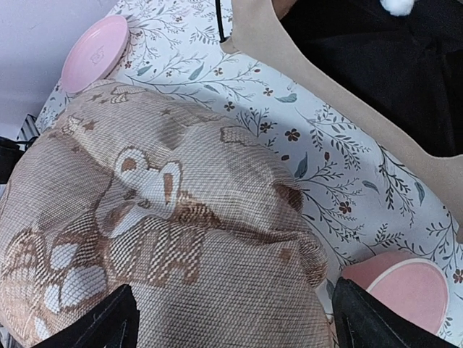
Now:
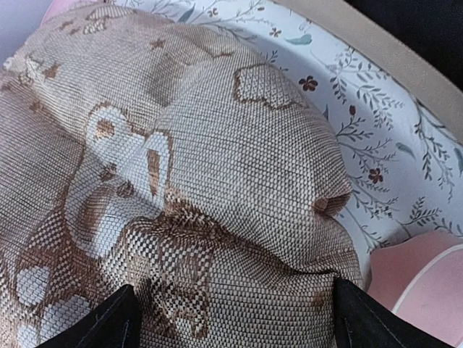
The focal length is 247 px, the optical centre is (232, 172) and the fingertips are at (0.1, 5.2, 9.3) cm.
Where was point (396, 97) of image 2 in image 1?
[363, 143]
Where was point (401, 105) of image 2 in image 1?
[367, 150]
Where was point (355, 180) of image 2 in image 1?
[328, 211]
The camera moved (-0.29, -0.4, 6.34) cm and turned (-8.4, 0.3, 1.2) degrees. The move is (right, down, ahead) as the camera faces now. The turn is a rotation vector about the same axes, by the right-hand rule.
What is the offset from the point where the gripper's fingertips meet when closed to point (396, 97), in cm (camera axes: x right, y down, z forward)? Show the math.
In image 1: (363, 143)
Lens distortion: too large to triangulate
Depth ~ 18.9 cm
Right of the camera ~ 15.3 cm
Down from the camera ~ -7.0 cm
Offset = (right, down, depth) - fingertips = (15.3, -7.0, 18.9) - (0.1, 5.2, 9.3) = (15.2, -12.2, 9.6) cm
Is that point where the fingertips would close? no
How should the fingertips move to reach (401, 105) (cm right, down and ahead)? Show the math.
In image 1: (367, 150)
Lens distortion: too large to triangulate
Depth ~ 18.8 cm
Right of the camera ~ 15.7 cm
Down from the camera ~ -6.3 cm
Offset = (right, down, depth) - fingertips = (15.7, -6.3, 18.8) - (0.1, 5.2, 9.3) = (15.6, -11.5, 9.5) cm
Is that point where the fingertips would close? no
